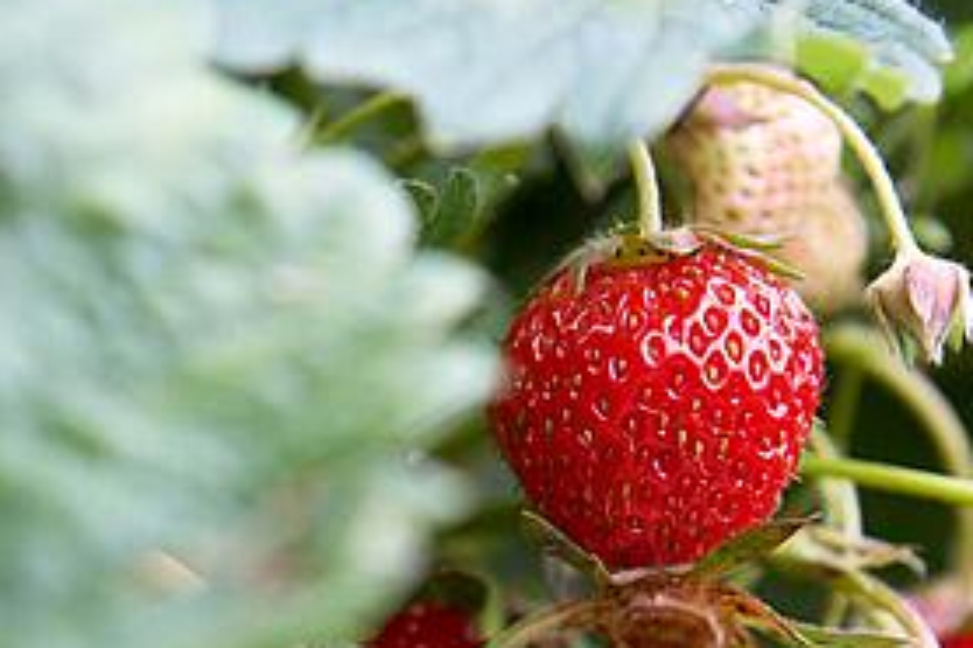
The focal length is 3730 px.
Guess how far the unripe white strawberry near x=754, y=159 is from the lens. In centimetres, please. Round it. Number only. 26
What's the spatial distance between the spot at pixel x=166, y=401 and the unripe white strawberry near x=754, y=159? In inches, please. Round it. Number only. 4
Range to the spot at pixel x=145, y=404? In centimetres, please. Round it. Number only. 18
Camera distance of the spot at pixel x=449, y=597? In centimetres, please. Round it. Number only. 27
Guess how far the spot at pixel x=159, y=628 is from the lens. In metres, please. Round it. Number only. 0.18
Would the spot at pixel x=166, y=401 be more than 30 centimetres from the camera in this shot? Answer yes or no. no
